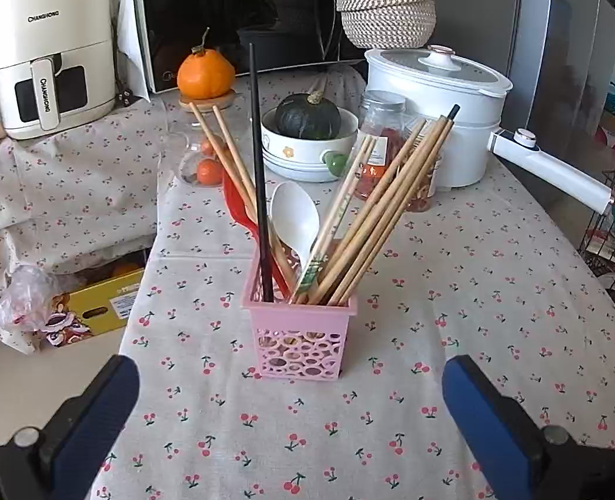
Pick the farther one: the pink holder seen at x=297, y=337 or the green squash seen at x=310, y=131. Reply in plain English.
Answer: Out of the pink holder seen at x=297, y=337 and the green squash seen at x=310, y=131, the one further from the camera is the green squash.
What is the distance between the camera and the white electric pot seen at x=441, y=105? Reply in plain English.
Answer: The white electric pot seen at x=441, y=105 has a depth from the camera of 42.8 cm.
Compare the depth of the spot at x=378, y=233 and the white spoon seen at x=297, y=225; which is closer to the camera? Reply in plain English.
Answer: When the spot at x=378, y=233 and the white spoon seen at x=297, y=225 are compared by distance to the camera, the closer is the spot at x=378, y=233.
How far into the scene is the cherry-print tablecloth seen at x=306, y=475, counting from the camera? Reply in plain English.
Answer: Looking through the camera, the cherry-print tablecloth seen at x=306, y=475 is about 23.2 cm away.
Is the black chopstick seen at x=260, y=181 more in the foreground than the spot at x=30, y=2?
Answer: yes
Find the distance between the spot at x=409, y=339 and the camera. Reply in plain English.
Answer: The spot at x=409, y=339 appears at a camera distance of 33.2 cm.
